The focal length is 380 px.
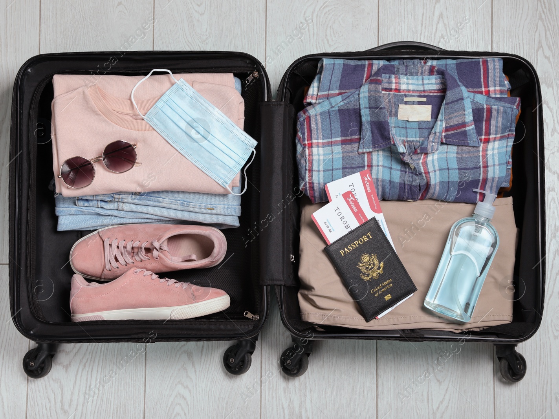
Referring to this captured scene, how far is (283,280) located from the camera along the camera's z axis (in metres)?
0.81

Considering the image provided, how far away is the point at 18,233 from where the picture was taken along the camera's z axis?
82cm

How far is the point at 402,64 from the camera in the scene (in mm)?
845

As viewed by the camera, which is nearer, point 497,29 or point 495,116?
point 495,116

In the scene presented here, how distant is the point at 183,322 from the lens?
818mm

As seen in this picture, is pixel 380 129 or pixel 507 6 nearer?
pixel 380 129

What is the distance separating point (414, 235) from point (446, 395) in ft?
1.51

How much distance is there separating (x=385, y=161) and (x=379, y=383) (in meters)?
0.58

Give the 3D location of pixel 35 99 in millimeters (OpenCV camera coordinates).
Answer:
(-546, -246, 843)

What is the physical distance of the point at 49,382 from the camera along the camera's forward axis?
3.26ft

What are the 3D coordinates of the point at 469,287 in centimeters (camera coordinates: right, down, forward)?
(41, 17, 83)

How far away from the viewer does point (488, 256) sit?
0.84 metres

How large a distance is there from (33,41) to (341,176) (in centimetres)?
92

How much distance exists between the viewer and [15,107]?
83 cm

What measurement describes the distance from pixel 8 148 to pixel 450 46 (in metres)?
1.23

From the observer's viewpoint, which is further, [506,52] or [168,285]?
[506,52]

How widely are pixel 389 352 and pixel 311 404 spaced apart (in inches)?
9.6

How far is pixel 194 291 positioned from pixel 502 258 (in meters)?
0.69

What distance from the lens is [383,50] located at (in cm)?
89

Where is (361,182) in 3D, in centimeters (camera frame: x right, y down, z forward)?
(18, -6, 83)

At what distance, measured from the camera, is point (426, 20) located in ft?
3.41
